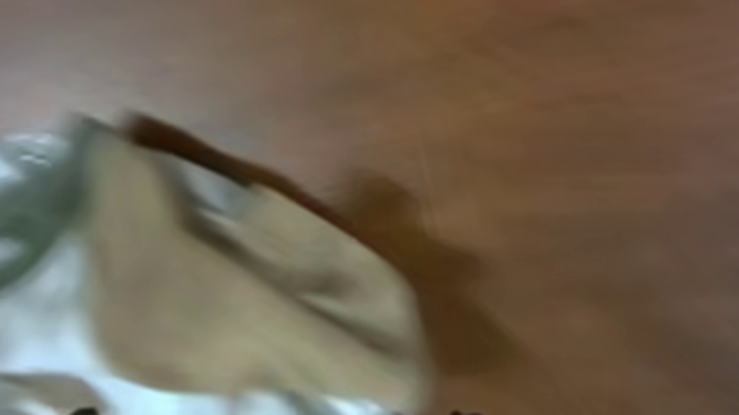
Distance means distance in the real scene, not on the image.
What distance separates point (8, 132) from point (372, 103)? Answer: 14.3 centimetres
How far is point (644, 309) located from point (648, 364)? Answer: 1.5 centimetres
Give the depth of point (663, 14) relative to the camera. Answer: 16.5 centimetres
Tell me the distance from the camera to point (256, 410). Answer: 18.3 centimetres
